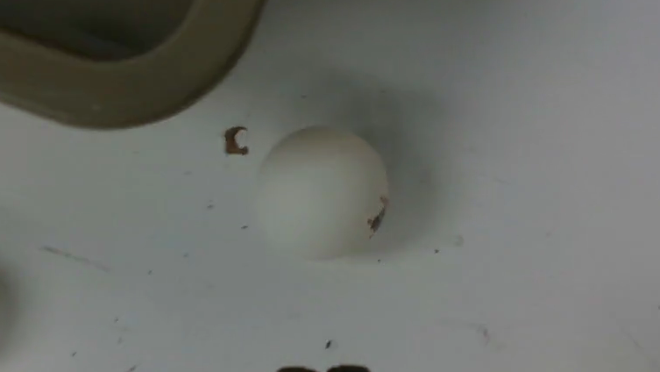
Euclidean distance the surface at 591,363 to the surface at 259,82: 0.14 m
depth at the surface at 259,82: 0.27 m
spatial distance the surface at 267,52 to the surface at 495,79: 0.08 m
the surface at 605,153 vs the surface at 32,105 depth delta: 0.10 m
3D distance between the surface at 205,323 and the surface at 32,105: 0.11 m
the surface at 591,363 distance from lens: 0.25 m
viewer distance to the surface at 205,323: 0.25 m
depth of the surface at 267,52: 0.27 m
